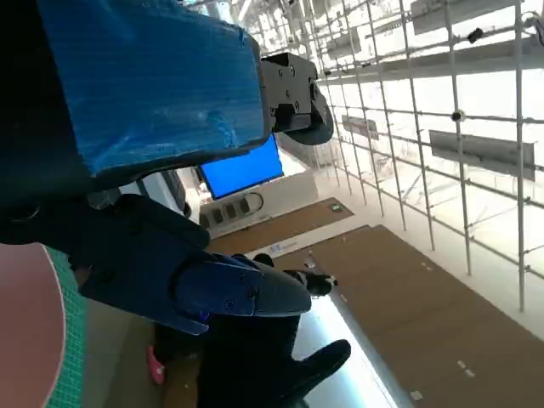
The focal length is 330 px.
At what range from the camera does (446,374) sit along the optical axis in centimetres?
215.4

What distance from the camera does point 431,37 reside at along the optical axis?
9.631 ft

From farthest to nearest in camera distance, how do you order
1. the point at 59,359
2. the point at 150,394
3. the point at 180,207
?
the point at 150,394, the point at 180,207, the point at 59,359

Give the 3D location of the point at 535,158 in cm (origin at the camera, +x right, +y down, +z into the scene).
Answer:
(205.2, -37.0, 255.5)

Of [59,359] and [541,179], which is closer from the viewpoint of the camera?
[59,359]

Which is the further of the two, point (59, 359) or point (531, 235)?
point (531, 235)

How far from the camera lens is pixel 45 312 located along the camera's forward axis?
0.995 ft

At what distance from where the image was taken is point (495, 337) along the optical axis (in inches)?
91.09

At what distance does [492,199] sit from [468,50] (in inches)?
53.07

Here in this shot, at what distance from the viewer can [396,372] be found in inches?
88.79

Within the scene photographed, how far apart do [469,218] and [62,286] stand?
3739 millimetres

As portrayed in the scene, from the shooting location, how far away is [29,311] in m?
0.30

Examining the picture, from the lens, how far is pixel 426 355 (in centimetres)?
230.6

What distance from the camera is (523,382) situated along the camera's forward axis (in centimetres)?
201.1

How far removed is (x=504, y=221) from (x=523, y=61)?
140.2 cm

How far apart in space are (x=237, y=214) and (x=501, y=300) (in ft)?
11.55

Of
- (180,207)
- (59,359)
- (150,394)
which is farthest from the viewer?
(150,394)

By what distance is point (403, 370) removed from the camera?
7.395 feet

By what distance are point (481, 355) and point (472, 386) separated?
0.838 feet

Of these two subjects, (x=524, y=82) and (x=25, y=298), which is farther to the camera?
(x=524, y=82)

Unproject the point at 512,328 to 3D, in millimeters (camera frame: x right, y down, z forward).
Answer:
(1724, 871, 2350)

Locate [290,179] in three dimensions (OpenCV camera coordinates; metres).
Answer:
(0.302, -0.413, 5.219)

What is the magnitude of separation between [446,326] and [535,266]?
1096 mm
